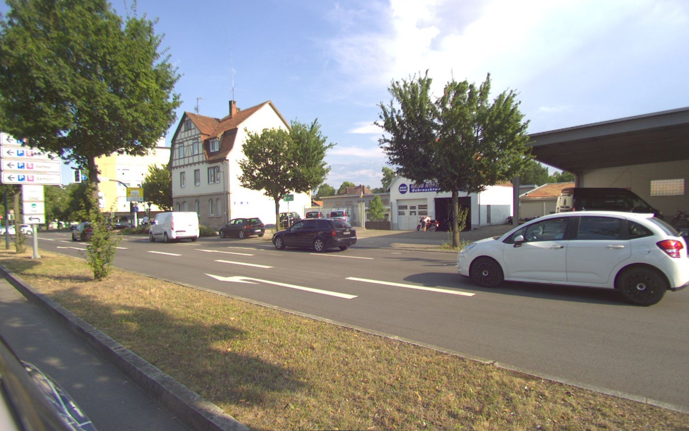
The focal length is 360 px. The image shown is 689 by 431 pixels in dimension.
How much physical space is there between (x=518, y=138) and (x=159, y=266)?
13666 mm

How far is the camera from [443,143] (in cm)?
1655

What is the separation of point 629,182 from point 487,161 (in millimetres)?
23702

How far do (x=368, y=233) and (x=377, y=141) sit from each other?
4.82 meters

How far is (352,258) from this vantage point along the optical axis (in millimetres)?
12763

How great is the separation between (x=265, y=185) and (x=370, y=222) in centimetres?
2613

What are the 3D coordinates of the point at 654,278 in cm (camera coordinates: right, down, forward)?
(493, 98, 560)

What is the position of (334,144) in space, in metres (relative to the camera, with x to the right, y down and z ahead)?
(-0.28, -4.34, 22.95)

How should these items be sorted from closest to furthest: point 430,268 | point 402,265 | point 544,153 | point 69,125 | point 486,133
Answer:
1. point 69,125
2. point 430,268
3. point 402,265
4. point 486,133
5. point 544,153

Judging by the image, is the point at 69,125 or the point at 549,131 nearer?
the point at 69,125

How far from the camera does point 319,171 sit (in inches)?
874

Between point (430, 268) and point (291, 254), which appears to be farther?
point (291, 254)

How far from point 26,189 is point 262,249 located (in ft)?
30.3

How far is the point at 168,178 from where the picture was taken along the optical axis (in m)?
48.2

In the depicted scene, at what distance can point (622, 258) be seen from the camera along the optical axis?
5.84 m

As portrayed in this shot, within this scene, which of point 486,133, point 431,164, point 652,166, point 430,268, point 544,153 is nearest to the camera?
point 430,268

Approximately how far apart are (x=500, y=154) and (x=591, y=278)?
8937mm

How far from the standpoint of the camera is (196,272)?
9804 mm

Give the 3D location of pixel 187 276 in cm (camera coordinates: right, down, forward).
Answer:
(-392, 155, 927)

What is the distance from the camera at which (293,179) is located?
82.9 ft

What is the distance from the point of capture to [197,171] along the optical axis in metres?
35.7

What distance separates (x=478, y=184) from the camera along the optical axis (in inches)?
596

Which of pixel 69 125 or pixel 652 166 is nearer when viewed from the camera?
pixel 69 125
